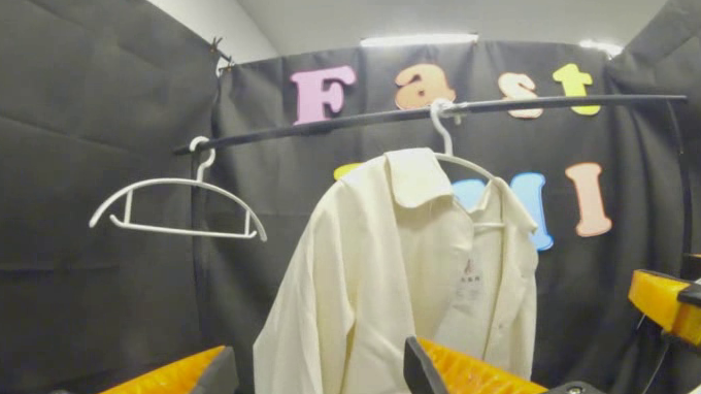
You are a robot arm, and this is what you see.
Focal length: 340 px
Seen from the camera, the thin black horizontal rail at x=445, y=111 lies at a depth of 46.6 centimeters.
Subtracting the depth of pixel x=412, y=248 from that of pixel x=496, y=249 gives 8.1 centimeters.
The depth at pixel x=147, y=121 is 94.4 centimeters.
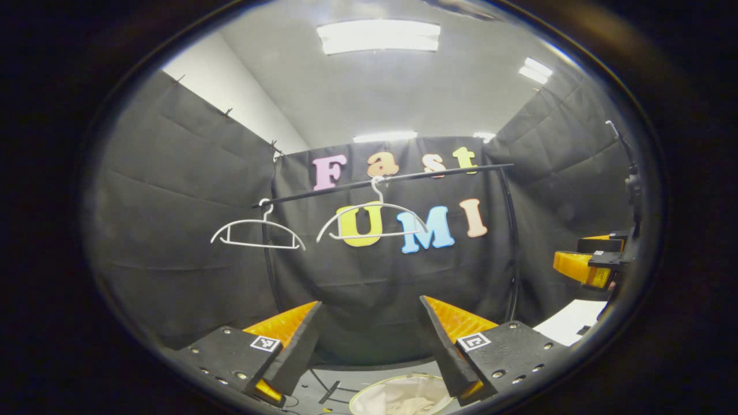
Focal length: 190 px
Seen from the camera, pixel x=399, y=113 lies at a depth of 230.8 centimeters.
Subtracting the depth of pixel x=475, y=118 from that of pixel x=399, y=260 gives -108.0 centimeters.
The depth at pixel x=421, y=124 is 253.7 centimeters.
